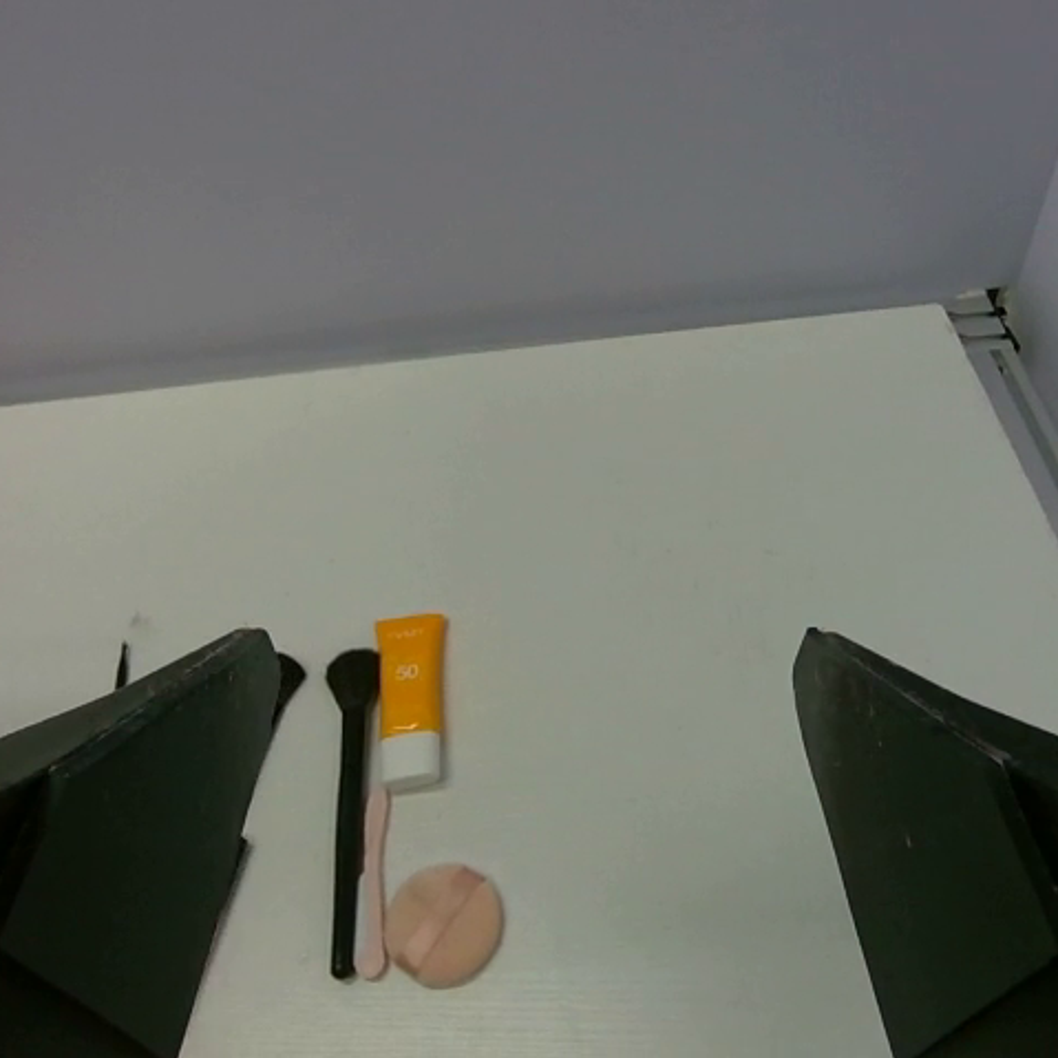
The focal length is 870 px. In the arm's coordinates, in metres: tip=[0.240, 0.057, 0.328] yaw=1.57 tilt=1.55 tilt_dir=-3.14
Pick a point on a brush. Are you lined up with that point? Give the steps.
Brush: at (352, 796)
Spot straight below the gripper: (634, 1023)
Offset right in the image ≈ -0.149 m
Offset up in the image ≈ 0.114 m
Image right, in the arm's axes = (cos(yaw), sin(yaw)) = (cos(1.57), sin(1.57)) = (0.001, 1.000)
Image up, in the arm's axes = (-sin(yaw), cos(yaw)) = (-1.000, 0.001)
Move = offset right · image right + offset up · image up = -0.149 · (0.001, 1.000) + 0.114 · (-1.000, 0.001) = (-0.114, -0.149) m
New position = tip + move = (0.240, 0.057) + (-0.114, -0.149) = (0.126, -0.092) m
Length of the move = √((-0.114)² + (-0.149)²) = 0.188 m
Lined up (within 0.02 m)? 0.188 ≥ 0.02, so no
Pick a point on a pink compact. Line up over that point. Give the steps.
Pink compact: at (445, 926)
Spot straight below the gripper: (634, 1023)
Offset right in the image ≈ -0.092 m
Offset up in the image ≈ 0.044 m
Image right, in the arm's axes = (cos(yaw), sin(yaw)) = (cos(1.57), sin(1.57)) = (0.001, 1.000)
Image up, in the arm's axes = (-sin(yaw), cos(yaw)) = (-1.000, 0.001)
Move = offset right · image right + offset up · image up = -0.092 · (0.001, 1.000) + 0.044 · (-1.000, 0.001) = (-0.044, -0.092) m
New position = tip + move = (0.240, 0.057) + (-0.044, -0.092) = (0.196, -0.035) m
Length of the move = √((-0.044)² + (-0.092)²) = 0.102 m
Lined up before moving (within 0.02 m)? 0.102 ≥ 0.02, so no
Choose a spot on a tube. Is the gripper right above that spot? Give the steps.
Tube: at (409, 696)
Spot straight below the gripper: (634, 1023)
Offset right in the image ≈ -0.119 m
Offset up in the image ≈ 0.170 m
Image right, in the arm's axes = (cos(yaw), sin(yaw)) = (cos(1.57), sin(1.57)) = (0.001, 1.000)
Image up, in the arm's axes = (-sin(yaw), cos(yaw)) = (-1.000, 0.001)
Move = offset right · image right + offset up · image up = -0.119 · (0.001, 1.000) + 0.170 · (-1.000, 0.001) = (-0.170, -0.119) m
New position = tip + move = (0.240, 0.057) + (-0.170, -0.119) = (0.070, -0.062) m
Length of the move = √((-0.170)² + (-0.119)²) = 0.208 m
Lined up (within 0.02 m)? 0.208 ≥ 0.02, so no
